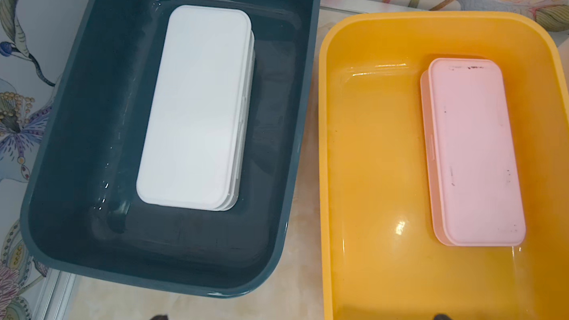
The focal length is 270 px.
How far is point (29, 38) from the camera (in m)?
0.29
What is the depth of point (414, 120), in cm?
33.2
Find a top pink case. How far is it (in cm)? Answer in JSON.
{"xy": [477, 212], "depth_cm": 28.2}
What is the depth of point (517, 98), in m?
0.31
